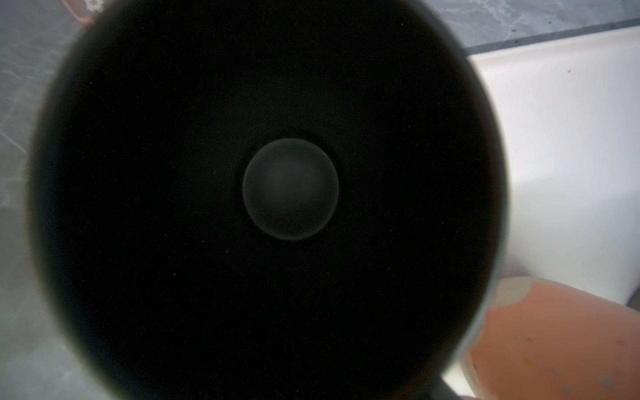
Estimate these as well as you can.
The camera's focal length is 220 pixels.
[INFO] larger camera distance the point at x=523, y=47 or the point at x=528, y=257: point at x=528, y=257
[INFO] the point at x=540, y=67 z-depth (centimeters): 14.9
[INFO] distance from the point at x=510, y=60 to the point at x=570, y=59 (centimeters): 4.8
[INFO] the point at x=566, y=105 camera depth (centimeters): 15.3
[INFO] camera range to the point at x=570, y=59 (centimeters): 15.0
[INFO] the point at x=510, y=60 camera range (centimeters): 14.2
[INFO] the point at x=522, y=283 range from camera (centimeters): 13.8
